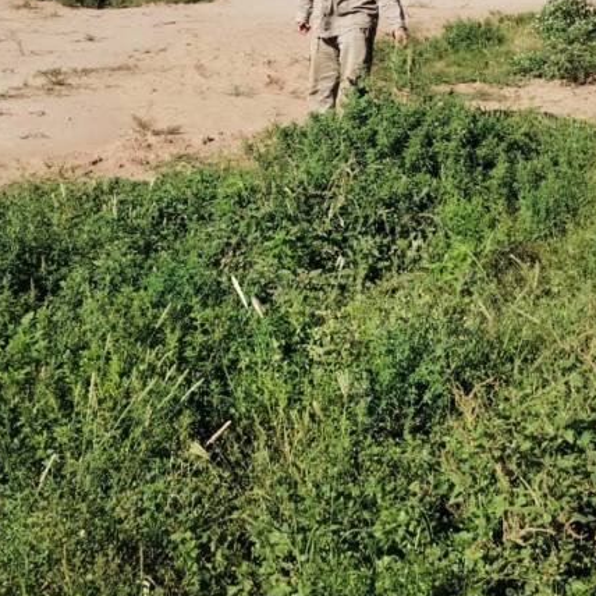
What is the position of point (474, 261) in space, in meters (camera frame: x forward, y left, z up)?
(5.12, -0.94, 0.20)

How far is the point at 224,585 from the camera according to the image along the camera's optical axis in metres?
3.15

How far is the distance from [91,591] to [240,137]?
222 inches

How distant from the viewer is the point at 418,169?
6225mm

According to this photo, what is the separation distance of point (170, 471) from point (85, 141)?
522 centimetres

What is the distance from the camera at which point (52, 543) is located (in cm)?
303

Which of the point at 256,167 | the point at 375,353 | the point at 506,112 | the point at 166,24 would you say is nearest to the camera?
the point at 375,353

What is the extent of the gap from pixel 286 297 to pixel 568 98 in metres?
5.93

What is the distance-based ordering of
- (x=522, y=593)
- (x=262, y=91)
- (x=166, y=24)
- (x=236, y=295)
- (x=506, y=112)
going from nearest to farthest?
(x=522, y=593) < (x=236, y=295) < (x=506, y=112) < (x=262, y=91) < (x=166, y=24)

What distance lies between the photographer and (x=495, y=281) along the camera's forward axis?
16.3 feet

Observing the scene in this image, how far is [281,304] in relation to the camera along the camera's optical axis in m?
4.63

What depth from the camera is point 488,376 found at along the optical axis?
13.1 ft

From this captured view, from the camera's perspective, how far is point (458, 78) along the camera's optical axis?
34.0 ft

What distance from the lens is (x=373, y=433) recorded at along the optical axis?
147 inches

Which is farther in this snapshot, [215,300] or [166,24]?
[166,24]

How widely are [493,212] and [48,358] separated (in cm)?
290

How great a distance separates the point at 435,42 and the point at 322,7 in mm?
4937

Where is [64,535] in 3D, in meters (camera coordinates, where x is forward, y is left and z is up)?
(3.06, 0.72, -0.73)

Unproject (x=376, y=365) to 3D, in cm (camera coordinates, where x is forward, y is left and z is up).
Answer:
(385, -31, -26)

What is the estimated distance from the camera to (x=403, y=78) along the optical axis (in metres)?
9.58

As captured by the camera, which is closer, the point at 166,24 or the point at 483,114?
the point at 483,114

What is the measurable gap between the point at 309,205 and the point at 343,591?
3.10m
